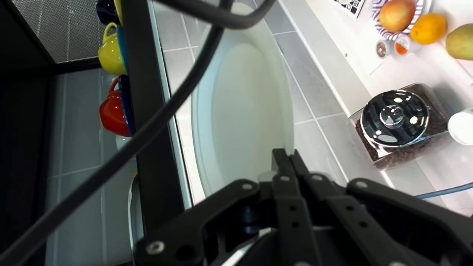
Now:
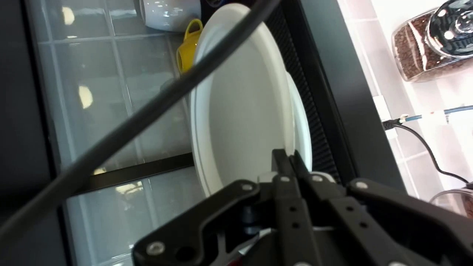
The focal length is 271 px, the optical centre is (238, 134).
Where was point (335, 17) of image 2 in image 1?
[164, 159]
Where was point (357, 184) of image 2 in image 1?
on the gripper
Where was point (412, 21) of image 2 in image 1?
[354, 117]
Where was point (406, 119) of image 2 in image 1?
hidden
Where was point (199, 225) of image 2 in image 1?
on the gripper
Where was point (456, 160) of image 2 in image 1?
hidden
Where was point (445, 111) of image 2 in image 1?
hidden
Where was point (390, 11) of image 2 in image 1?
[356, 104]
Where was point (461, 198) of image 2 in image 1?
out of view
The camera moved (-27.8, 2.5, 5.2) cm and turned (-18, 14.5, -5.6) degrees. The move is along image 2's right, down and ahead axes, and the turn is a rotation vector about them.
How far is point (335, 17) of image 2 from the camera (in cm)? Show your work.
Same point in image 1: (164, 159)
Lens distortion: small
With the camera's turn undone = (164, 159) rotated by (18, -14.5, 5.6) degrees = (81, 58)
Disparity in x = 81 - 335 = -254 px
Pixels from centre = 81 - 238 = -157 px
Depth = (focal length * move right - pixels from centre * move ahead) / disparity = (271 * (-27.8) - (-157) * 5.2) / (-254) = (-7533.8 - (-816.4)) / (-254) = -6717.4 / (-254) = 26.4 cm
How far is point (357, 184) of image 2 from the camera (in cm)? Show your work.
Same point in image 1: it moves with the camera, so can't triangulate
Depth by eye ≈ 12.0 cm
